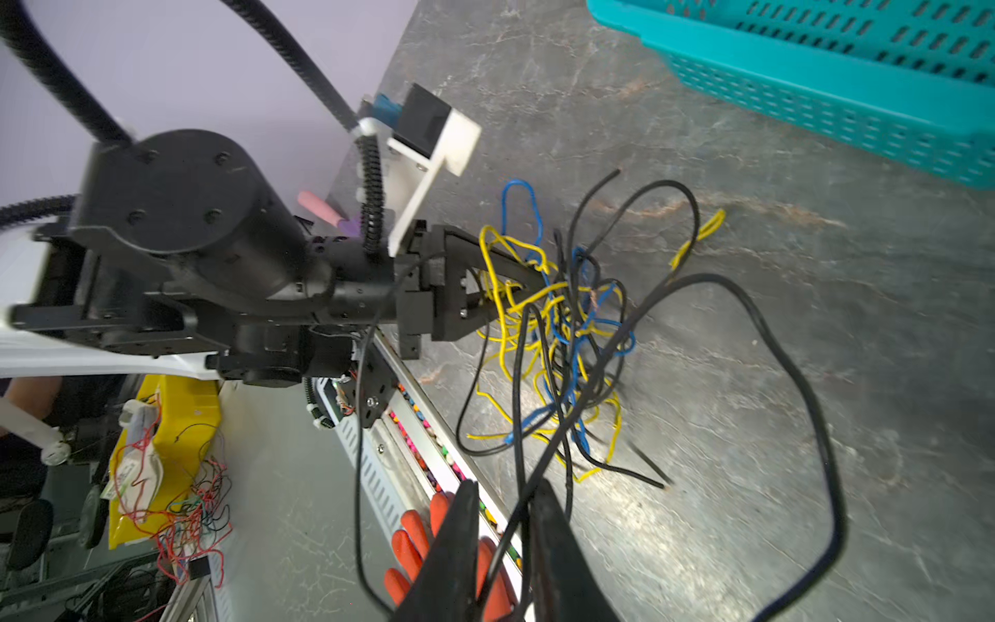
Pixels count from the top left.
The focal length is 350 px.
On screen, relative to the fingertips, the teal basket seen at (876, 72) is higher.
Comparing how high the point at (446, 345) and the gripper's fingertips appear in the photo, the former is higher.
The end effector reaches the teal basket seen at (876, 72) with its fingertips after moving 14.4 cm right, 10.0 cm up and 9.1 cm forward.
